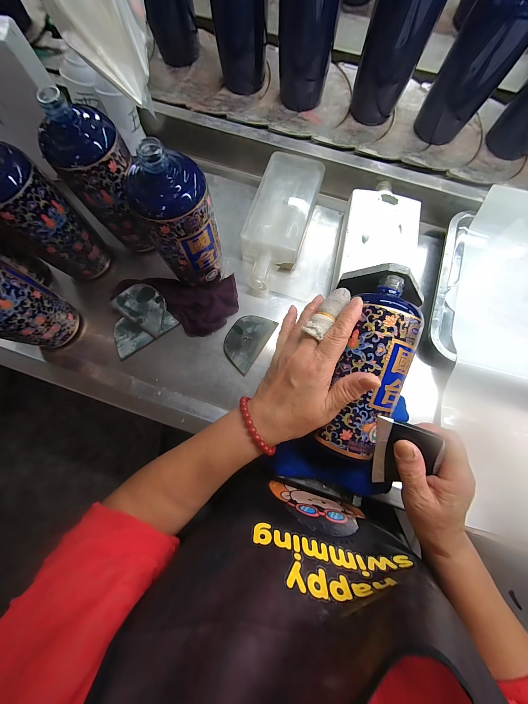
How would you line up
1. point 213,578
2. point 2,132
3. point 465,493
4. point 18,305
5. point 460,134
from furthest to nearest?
point 460,134
point 2,132
point 18,305
point 465,493
point 213,578

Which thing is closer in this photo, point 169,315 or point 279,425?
point 279,425

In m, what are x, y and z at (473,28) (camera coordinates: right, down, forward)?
(0.264, -0.408, 0.321)

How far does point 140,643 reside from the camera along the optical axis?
159 mm

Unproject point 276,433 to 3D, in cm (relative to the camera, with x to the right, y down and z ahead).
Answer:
(1.1, 7.6, 23.8)

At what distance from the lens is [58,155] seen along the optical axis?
0.278 m

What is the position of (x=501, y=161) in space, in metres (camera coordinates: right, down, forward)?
(0.396, -0.318, 0.425)

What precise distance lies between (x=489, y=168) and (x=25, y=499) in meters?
1.556

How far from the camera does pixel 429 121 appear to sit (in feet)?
1.373

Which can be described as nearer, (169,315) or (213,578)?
(213,578)

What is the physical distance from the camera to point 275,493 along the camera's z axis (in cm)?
31.2

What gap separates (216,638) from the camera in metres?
0.160

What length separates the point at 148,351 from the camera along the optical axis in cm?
37.9

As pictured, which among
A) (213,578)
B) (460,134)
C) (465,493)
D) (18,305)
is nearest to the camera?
(213,578)

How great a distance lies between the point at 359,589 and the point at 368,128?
2.093 feet

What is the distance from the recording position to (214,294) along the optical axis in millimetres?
383

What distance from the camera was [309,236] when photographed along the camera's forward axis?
0.426m

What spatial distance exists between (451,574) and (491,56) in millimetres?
613

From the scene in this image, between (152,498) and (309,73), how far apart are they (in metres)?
0.639

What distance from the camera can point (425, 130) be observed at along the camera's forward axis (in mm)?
429

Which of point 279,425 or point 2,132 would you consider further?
point 2,132

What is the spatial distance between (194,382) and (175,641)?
25.5 centimetres

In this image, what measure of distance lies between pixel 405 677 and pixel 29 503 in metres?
1.238
